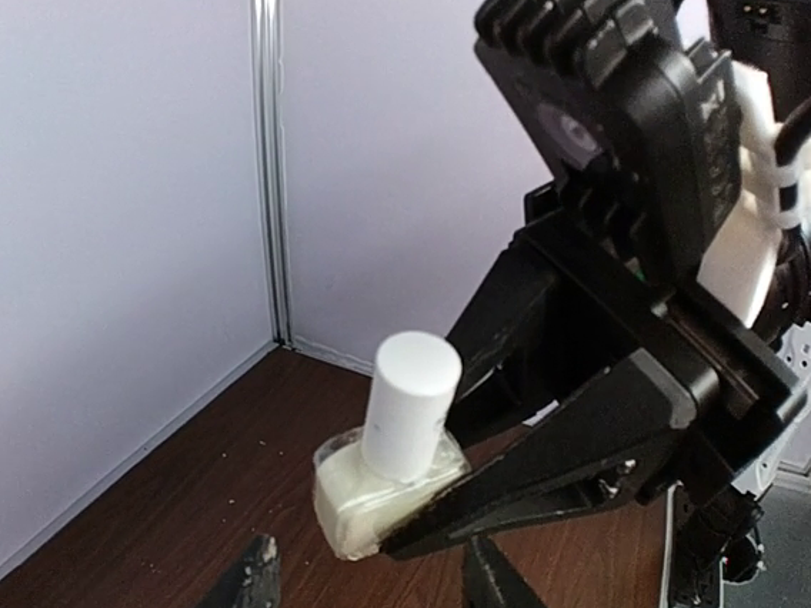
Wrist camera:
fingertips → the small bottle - 20 millimetres
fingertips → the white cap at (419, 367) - 44 millimetres
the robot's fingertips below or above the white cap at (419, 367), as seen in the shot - below
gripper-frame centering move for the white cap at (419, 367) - 8 millimetres to the right; 42 millimetres up
